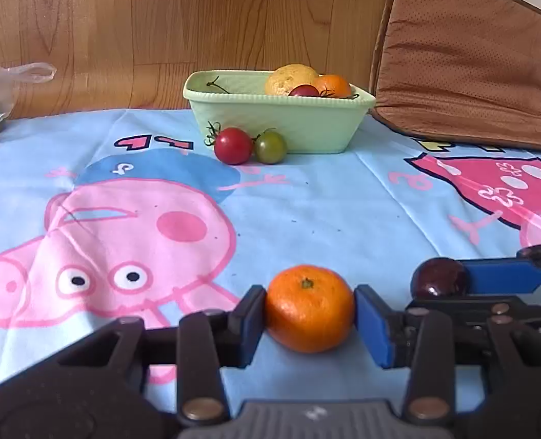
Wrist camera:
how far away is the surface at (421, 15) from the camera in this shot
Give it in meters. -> 0.447
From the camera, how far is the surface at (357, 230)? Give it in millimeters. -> 233
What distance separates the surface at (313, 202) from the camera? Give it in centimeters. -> 26.0
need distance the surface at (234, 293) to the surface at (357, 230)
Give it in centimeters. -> 9.3
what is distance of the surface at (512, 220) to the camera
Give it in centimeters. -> 24.9
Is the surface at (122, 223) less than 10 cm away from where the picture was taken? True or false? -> False.
